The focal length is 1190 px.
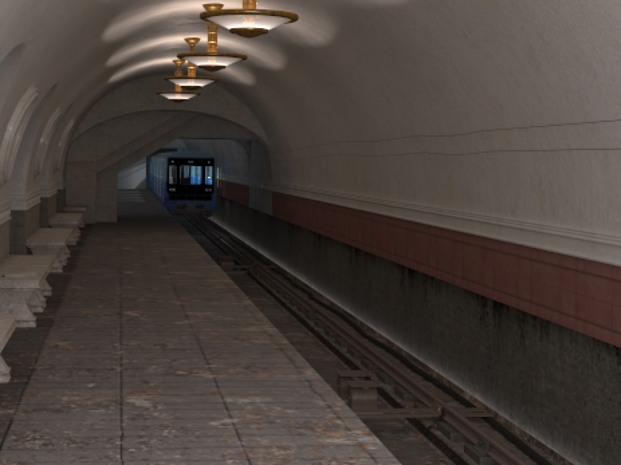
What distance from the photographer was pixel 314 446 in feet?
25.1

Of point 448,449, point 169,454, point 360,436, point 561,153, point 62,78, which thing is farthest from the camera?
point 62,78

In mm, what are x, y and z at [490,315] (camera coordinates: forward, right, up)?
(13871, 2059, -945)

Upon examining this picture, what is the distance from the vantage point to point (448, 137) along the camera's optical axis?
1458cm

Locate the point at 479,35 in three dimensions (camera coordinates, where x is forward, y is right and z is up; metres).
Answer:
(11.55, 1.64, 1.92)

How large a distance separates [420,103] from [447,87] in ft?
4.85

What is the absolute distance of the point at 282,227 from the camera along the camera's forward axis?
31.1 metres

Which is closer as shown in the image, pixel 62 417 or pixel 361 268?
pixel 62 417

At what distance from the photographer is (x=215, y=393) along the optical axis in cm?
928

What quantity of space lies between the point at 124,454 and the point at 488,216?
7085 mm

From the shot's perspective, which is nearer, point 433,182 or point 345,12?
point 345,12

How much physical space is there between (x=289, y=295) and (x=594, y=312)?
46.1 ft

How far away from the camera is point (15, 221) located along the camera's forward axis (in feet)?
59.8

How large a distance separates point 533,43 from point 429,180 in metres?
5.56

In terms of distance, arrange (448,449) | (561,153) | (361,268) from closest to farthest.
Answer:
(561,153), (448,449), (361,268)

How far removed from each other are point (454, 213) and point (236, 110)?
17009 millimetres

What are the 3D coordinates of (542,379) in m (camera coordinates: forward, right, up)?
(12.20, 2.33, -1.47)

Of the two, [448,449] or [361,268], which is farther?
[361,268]

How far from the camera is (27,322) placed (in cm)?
1255

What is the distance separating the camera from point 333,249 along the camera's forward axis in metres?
23.8

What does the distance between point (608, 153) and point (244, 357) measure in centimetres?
370

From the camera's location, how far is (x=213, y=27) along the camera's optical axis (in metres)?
16.7

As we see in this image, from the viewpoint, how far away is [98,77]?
22.7 metres
